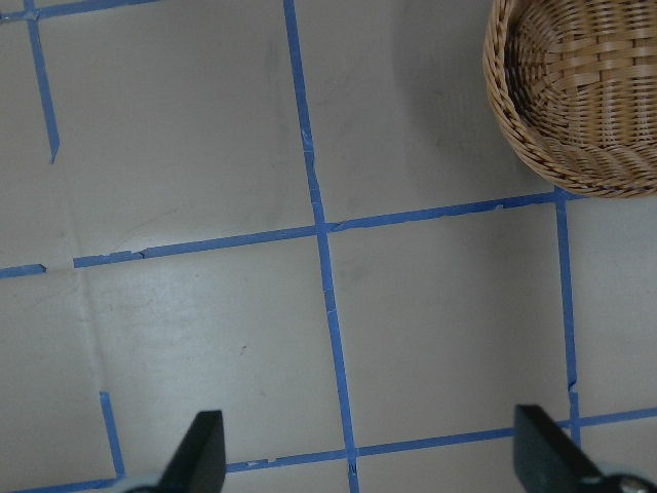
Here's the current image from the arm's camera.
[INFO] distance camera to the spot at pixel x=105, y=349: 48.5 cm
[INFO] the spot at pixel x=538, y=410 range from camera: 13.9 cm
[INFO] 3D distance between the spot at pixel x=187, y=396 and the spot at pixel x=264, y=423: 8.4 cm
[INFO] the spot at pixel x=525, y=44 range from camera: 43.3 cm
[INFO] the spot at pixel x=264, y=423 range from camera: 49.5 cm
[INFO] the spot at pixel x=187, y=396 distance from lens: 49.1 cm
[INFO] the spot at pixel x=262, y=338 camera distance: 48.2 cm
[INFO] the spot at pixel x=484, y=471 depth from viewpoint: 50.2 cm
